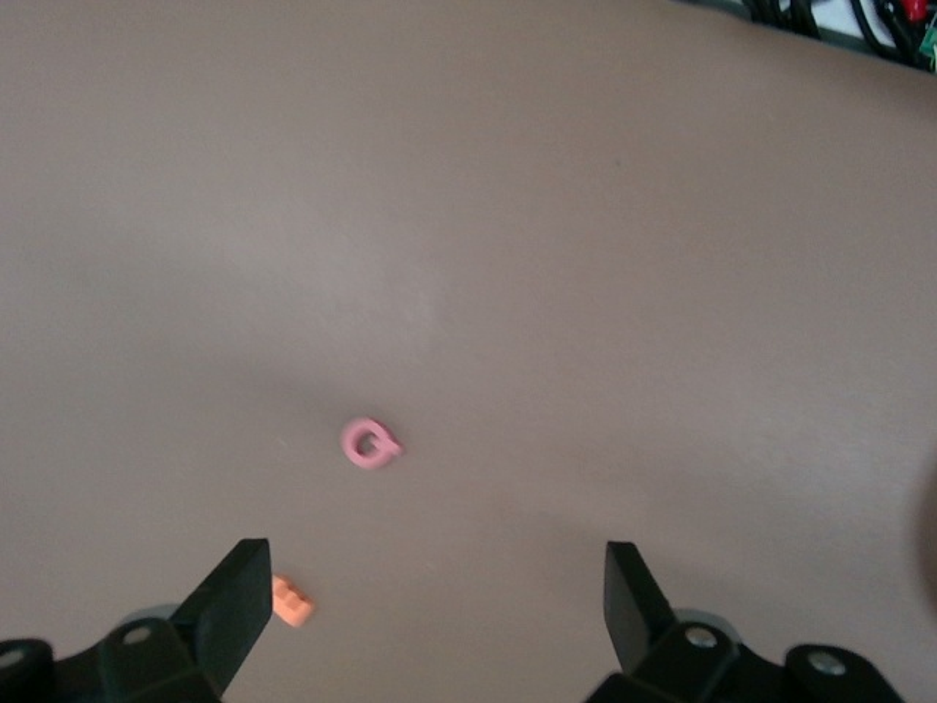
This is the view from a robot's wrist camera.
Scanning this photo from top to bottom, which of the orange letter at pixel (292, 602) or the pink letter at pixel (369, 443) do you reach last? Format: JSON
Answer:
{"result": "the orange letter"}
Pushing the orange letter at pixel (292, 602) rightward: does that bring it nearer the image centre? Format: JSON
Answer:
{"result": "yes"}
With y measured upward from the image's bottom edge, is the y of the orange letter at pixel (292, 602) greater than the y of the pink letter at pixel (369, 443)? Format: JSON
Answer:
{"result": "no"}
